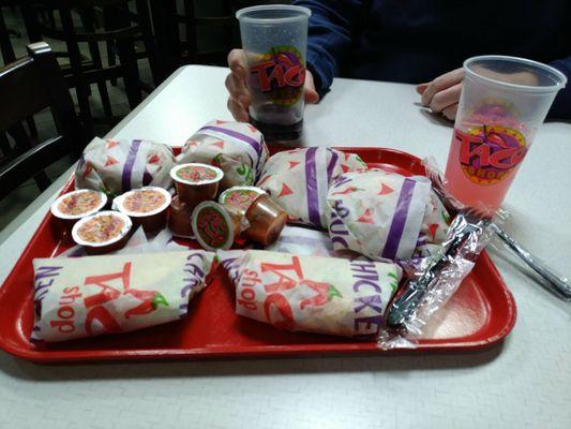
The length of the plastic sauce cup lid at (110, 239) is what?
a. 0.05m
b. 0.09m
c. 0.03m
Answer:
a
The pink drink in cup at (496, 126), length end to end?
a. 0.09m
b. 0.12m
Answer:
b
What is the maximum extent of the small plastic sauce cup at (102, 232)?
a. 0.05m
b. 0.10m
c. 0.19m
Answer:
a
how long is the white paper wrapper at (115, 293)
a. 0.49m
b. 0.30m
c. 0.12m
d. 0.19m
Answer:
c
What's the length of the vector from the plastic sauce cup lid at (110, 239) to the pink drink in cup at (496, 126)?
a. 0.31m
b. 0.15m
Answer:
a
